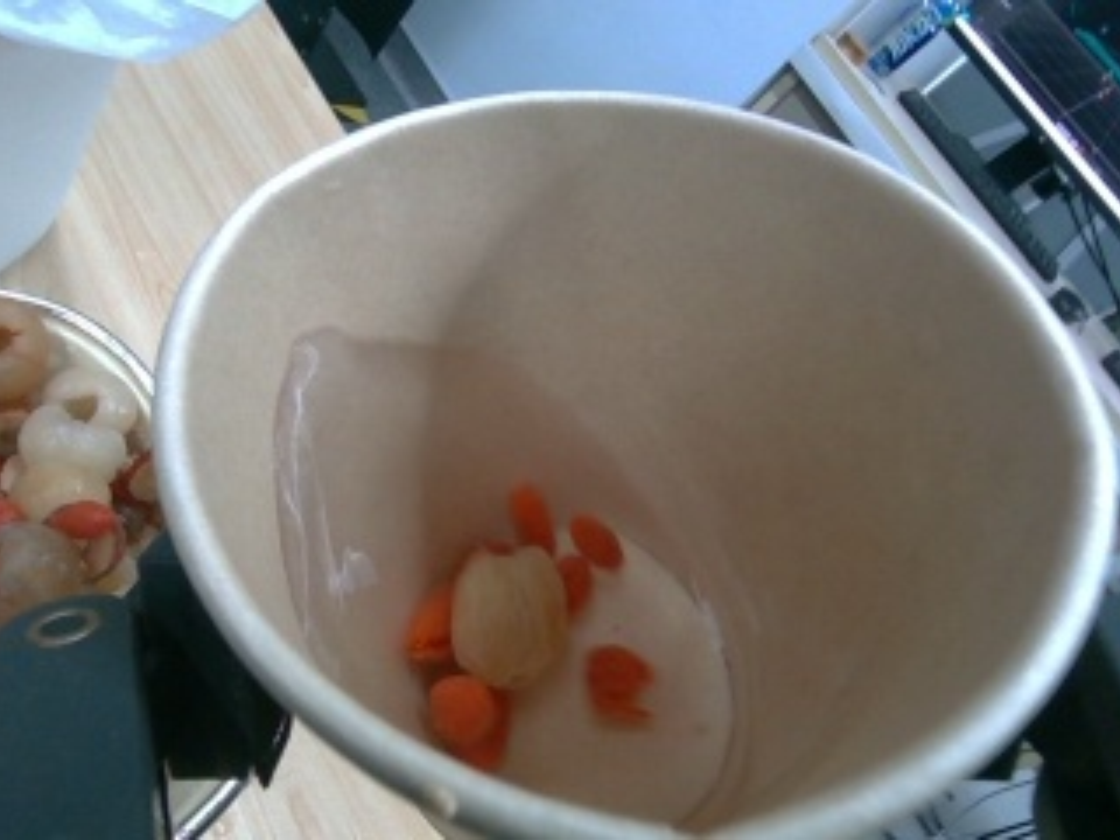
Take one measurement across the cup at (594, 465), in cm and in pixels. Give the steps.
Actual span ≈ 8.2 cm
Edges: (159, 465), (1111, 465)
Span in pixels = 1111 - 159 = 952 px
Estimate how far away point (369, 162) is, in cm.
9.2
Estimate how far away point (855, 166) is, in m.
0.09
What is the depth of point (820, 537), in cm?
10.8
